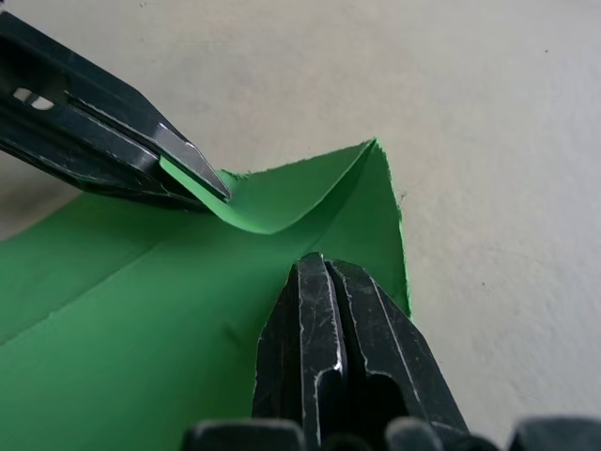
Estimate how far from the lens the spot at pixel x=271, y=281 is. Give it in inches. 4.2
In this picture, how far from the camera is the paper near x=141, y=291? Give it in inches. 4.3
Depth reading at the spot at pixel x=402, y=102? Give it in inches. 5.5
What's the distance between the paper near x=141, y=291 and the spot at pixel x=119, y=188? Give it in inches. 1.2
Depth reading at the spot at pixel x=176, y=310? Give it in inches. 4.1
